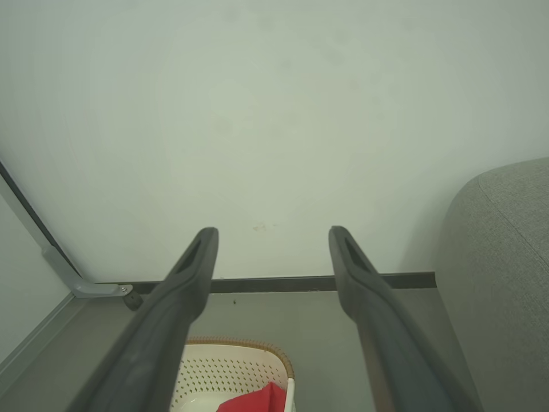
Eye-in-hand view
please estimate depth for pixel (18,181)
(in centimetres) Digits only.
74.7
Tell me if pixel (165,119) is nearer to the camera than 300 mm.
no
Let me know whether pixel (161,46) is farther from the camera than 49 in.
no
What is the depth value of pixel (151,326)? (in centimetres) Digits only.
6.8
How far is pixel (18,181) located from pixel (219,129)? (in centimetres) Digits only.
61.3
